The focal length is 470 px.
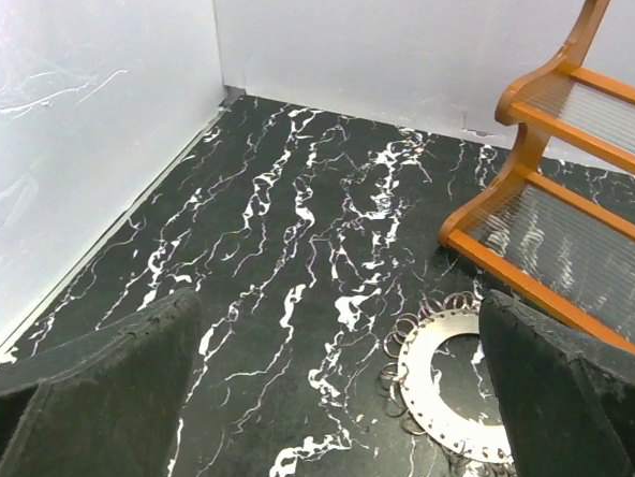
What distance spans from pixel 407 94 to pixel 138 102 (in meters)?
0.36

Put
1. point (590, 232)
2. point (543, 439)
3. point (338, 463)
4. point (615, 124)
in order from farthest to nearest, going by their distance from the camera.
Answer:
point (590, 232), point (615, 124), point (338, 463), point (543, 439)

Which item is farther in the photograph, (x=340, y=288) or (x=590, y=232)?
(x=590, y=232)

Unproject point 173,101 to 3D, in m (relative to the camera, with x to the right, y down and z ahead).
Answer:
(-0.185, -0.176, 0.612)

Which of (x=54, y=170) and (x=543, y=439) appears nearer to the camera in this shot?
(x=543, y=439)

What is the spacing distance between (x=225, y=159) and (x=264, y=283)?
212 mm

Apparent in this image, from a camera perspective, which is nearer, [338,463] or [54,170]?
[338,463]

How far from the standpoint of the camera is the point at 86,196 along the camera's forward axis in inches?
19.28

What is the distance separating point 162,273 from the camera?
0.46 m

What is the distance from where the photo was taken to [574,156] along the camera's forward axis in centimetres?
62.7

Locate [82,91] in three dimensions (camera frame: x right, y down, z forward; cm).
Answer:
(-22.5, -14.0, 45.9)

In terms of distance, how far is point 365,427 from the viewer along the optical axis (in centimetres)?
35.1

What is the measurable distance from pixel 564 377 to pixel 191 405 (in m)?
0.33

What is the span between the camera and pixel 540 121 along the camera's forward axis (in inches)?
15.22

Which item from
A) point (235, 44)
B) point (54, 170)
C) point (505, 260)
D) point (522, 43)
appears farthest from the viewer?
point (235, 44)

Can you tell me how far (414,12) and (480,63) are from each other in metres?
0.11

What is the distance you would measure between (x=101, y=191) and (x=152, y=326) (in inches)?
17.47

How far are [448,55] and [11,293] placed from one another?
565mm

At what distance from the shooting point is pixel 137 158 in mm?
561

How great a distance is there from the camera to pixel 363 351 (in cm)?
39.9

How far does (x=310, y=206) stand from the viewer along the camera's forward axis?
0.54m

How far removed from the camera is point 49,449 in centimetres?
7.6

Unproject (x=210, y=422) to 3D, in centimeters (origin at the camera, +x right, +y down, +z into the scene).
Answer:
(-8.0, 13.9, 35.2)
